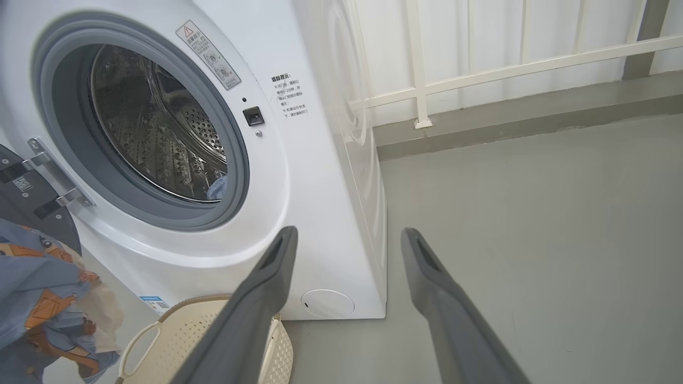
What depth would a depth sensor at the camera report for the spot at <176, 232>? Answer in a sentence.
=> I'd estimate 48.7 centimetres.
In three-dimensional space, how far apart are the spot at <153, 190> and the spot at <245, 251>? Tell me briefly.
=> Somewhere around 23.7 centimetres.
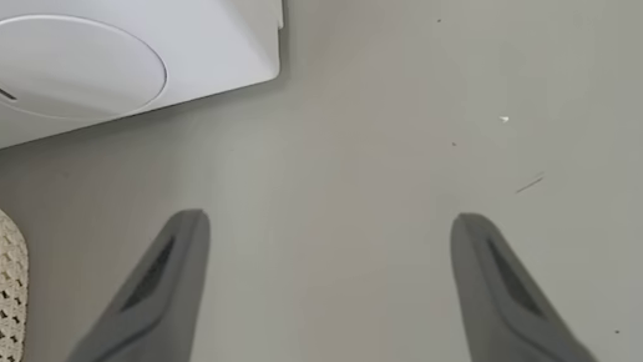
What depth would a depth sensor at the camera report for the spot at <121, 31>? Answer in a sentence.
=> I'd estimate 31.5 centimetres.
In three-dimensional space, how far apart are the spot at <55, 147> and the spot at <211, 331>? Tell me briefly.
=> Somewhere around 18.6 centimetres.
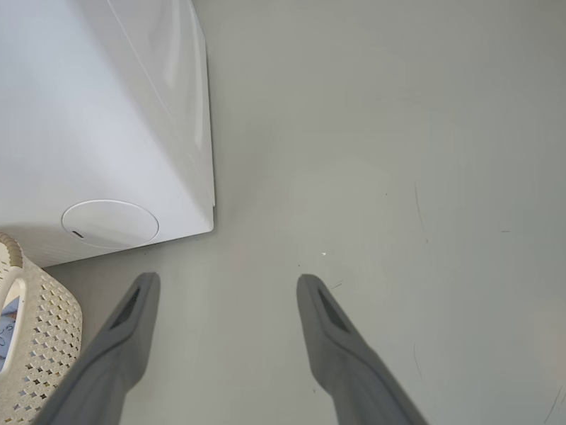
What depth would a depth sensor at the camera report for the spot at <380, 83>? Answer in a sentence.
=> I'd estimate 52.5 centimetres.
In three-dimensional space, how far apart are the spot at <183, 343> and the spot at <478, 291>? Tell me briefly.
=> Somewhere around 30.3 centimetres.
